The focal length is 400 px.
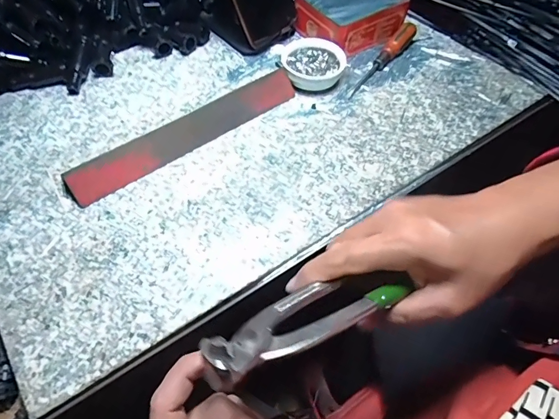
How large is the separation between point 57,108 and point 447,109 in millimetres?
444

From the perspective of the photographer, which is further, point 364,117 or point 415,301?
point 364,117

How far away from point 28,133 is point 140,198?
0.524 feet

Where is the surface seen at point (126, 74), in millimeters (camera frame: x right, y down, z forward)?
(-187, -165, 484)

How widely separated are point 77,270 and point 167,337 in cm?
10.1

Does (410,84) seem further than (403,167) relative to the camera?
Yes

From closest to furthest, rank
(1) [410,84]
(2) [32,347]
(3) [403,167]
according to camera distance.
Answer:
(2) [32,347]
(3) [403,167]
(1) [410,84]

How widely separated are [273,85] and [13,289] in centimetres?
34.3

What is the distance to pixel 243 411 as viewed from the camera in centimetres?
23.6

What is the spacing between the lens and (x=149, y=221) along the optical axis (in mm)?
365

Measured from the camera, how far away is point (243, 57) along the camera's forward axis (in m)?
0.507

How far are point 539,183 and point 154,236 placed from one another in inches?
11.92

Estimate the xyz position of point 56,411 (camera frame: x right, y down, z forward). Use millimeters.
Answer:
(-158, 143, 278)

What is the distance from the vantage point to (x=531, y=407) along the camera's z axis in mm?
240

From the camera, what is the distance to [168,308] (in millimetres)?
320

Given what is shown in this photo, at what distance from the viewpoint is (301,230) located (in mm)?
370

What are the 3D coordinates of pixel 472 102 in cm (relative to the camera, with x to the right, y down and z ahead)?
(22.4, -12.5, 48.2)

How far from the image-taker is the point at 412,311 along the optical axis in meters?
0.249

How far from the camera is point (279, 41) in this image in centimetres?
53.4

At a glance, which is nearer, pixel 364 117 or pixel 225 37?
pixel 364 117

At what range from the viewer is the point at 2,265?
1.092 feet

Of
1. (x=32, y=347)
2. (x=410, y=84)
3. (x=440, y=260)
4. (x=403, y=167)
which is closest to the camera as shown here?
(x=440, y=260)

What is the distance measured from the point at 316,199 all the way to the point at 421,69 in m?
0.249
